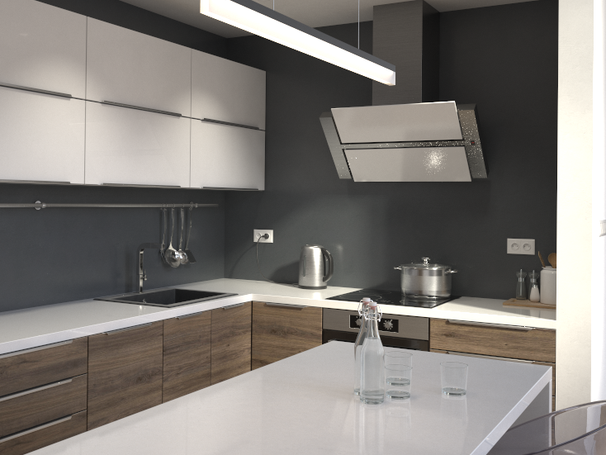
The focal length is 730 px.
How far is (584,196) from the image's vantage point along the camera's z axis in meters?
3.37

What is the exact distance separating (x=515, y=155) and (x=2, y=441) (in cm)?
293

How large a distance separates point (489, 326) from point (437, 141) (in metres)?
1.06

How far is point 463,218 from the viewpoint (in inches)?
167

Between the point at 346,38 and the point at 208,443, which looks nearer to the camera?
the point at 208,443

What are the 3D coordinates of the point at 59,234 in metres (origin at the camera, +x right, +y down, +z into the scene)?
(-1.24, 0.03, 3.69)

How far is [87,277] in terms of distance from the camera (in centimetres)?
388

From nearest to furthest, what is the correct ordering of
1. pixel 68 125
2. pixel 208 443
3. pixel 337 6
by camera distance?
1. pixel 208 443
2. pixel 68 125
3. pixel 337 6

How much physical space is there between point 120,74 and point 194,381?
1.59 metres

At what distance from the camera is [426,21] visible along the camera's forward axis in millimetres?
4056

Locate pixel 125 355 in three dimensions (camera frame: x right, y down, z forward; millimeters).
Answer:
(-798, 572, 3278)

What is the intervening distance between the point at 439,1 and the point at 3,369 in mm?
2903

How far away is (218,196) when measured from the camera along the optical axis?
194 inches

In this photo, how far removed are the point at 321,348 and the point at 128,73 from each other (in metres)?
1.81

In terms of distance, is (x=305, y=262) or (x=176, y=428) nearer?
(x=176, y=428)

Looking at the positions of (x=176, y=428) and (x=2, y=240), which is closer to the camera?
(x=176, y=428)

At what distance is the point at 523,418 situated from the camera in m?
2.49

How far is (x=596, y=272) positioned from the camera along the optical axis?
3.52m

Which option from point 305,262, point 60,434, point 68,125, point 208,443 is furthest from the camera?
point 305,262

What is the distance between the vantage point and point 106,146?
3521mm

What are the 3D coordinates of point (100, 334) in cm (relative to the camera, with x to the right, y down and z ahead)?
(-87, 46, 313)

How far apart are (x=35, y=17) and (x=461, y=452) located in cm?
253

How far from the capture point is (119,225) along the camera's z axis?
4082mm
